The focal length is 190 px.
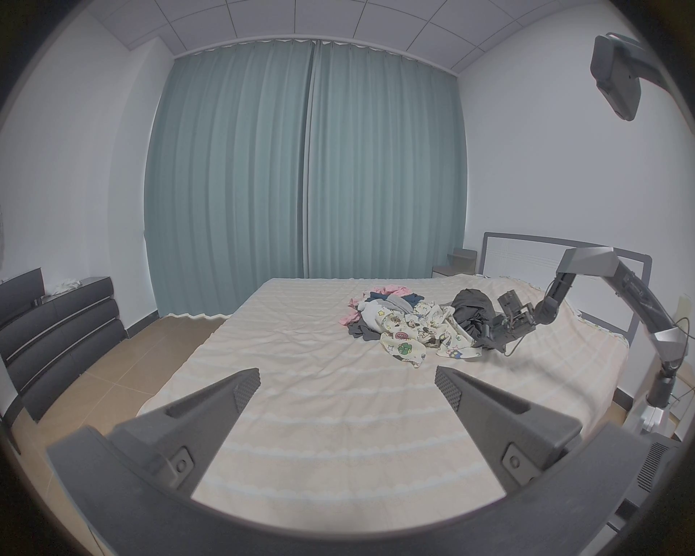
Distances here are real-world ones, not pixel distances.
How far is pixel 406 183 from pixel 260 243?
145.7 centimetres

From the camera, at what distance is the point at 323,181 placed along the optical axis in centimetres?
149.3

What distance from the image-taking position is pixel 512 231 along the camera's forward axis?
1.265 metres

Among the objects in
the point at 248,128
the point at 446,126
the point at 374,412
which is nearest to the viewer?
the point at 374,412

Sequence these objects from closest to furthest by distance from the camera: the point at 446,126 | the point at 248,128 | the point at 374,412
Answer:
the point at 374,412, the point at 248,128, the point at 446,126

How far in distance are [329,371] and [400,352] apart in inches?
9.16

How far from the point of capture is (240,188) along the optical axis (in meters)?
1.380

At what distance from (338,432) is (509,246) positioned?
181.2 centimetres

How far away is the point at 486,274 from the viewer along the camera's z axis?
1.557 metres

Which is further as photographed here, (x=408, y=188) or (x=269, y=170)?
(x=408, y=188)

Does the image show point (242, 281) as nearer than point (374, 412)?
No

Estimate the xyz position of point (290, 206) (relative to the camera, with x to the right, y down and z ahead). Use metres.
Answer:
(-0.477, -0.603, 1.490)

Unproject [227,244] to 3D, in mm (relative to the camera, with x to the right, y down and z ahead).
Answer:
(-1053, -300, 1482)

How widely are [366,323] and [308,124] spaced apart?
166.1cm

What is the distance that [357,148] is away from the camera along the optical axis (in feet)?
4.833

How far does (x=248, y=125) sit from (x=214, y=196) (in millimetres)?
687

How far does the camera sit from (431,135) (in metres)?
1.550

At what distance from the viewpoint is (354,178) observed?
1.539 m

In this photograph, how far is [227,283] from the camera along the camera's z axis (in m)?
1.568

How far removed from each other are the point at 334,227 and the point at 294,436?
1.525 m

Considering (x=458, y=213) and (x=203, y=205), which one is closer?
(x=203, y=205)

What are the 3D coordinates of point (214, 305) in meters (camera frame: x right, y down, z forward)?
(-1.292, 0.273, 1.599)

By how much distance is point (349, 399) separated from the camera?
0.384 metres
